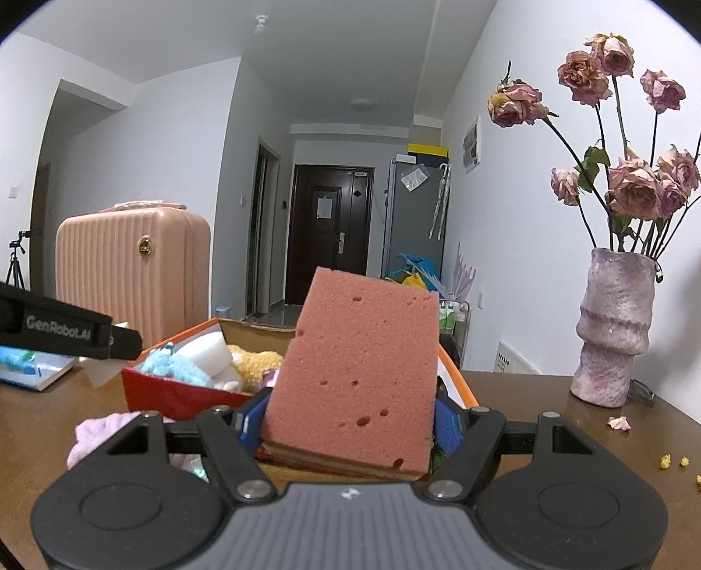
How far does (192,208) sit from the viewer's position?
2499 mm

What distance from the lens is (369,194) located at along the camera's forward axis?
4.499m

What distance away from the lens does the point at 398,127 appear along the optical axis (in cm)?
395.1

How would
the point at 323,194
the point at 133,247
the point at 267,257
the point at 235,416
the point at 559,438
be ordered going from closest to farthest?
the point at 559,438, the point at 235,416, the point at 133,247, the point at 267,257, the point at 323,194

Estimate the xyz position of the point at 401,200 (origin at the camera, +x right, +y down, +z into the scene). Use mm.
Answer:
(457, -1052, 2814)

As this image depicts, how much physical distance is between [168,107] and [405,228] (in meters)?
2.624

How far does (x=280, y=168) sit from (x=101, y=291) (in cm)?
406.7

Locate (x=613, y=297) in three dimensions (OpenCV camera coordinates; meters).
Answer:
(0.382, -0.027, 0.362)

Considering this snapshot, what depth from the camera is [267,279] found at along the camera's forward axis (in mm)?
3925

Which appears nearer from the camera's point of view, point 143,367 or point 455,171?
point 143,367

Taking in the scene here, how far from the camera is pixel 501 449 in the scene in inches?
3.36

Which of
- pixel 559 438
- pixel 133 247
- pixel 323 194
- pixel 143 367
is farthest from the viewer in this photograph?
pixel 323 194

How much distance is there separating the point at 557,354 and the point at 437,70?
2573 millimetres

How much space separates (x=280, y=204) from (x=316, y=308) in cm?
442.1

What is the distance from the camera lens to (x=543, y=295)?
103.7cm

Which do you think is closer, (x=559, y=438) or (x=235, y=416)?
(x=559, y=438)

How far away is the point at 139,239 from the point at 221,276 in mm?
2607

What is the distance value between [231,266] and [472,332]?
90.98 inches

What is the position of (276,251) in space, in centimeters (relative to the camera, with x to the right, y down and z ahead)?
(-99.2, -87.0, 420.1)

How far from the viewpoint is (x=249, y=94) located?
259.1 centimetres

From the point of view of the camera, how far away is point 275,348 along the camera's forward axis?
0.470m

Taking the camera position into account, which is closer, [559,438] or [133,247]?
[559,438]

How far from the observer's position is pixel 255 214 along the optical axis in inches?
139.95
